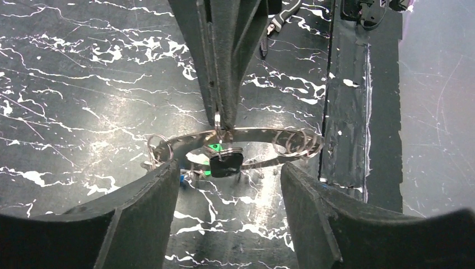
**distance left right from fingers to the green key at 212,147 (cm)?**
1.0 centimeters left

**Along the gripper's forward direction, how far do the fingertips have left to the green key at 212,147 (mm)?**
7 millimeters

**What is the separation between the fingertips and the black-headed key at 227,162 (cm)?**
0.6 centimeters

